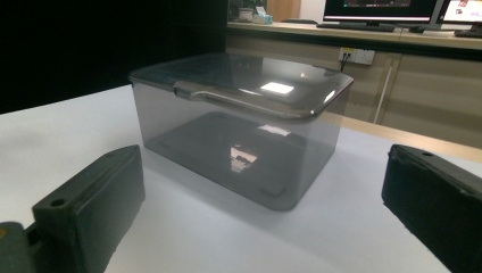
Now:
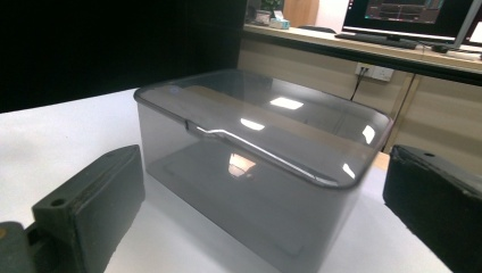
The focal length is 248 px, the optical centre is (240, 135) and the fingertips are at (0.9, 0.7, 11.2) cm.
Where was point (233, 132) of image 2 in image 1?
[216, 92]
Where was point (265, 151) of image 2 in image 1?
[243, 102]
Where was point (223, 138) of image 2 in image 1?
[207, 97]
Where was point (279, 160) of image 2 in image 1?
[254, 107]
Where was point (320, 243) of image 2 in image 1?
[295, 176]
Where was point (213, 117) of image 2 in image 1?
[198, 83]
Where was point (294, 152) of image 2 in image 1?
[267, 100]
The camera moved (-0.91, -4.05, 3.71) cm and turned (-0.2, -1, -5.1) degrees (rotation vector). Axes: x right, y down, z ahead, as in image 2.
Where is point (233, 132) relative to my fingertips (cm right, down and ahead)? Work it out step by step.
Match in image 1: (216, 92)
Lens distortion: small
Corrected for the turn = (216, 92) rotated by (0.2, 1, 5.1) degrees = (224, 89)
Disparity in y = 89 - 132 = -43 px
Pixels from centre = 89 - 135 = -46 px
Depth = (focal length * move down - pixels from centre * move ahead) / disparity = (248 * (-4.05) - (-46) * 3.71) / (-43) = (-1004.4 - (-170.66)) / (-43) = -833.74 / (-43) = 19.4 cm
Right of the camera = (x - centre x) * depth / focal length = (233 - 240) * 19.4 / 248 = -0.5 cm
Down from the camera = (y - centre y) * depth / focal length = (132 - 135) * 19.4 / 248 = -0.2 cm
Offset = (right, down, depth) - fingertips = (-0.5, -0.2, 19.4) - (0.9, 0.7, 11.2) = (-1.4, -0.9, 8.2) cm
If I closed now, would that point be between the fingertips? no
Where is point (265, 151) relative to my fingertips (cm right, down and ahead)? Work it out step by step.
Match in image 1: (243, 102)
Lens distortion: small
Corrected for the turn = (243, 102) rotated by (0.2, 1, 5.1) degrees = (250, 102)
Disparity in y = 102 - 151 = -49 px
Pixels from centre = 102 - 135 = -33 px
Depth = (focal length * move down - pixels from centre * move ahead) / disparity = (248 * (-4.05) - (-33) * 3.71) / (-49) = (-1004.4 - (-122.43)) / (-49) = -881.97 / (-49) = 18.0 cm
Right of the camera = (x - centre x) * depth / focal length = (265 - 240) * 18.0 / 248 = 1.8 cm
Down from the camera = (y - centre y) * depth / focal length = (151 - 135) * 18.0 / 248 = 1.2 cm
Offset = (right, down, depth) - fingertips = (1.8, 1.2, 18.0) - (0.9, 0.7, 11.2) = (0.9, 0.5, 6.8) cm
If I closed now, would that point be between the fingertips? no
